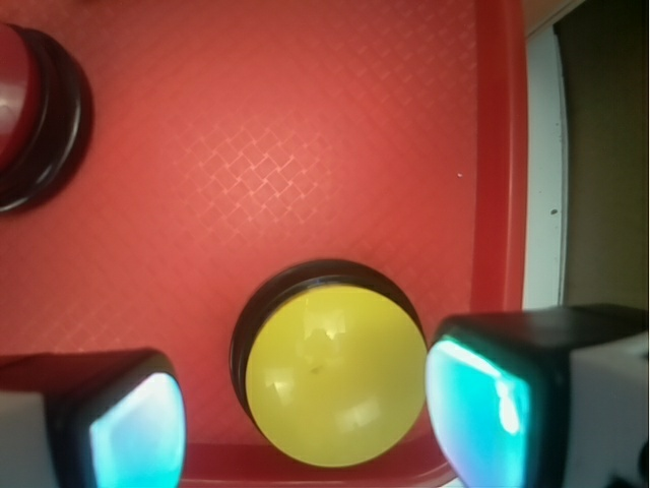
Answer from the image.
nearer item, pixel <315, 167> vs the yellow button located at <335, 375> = the yellow button located at <335, 375>
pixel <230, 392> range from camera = 0.155 meters
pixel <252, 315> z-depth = 0.135 meters
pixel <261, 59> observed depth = 0.154 meters
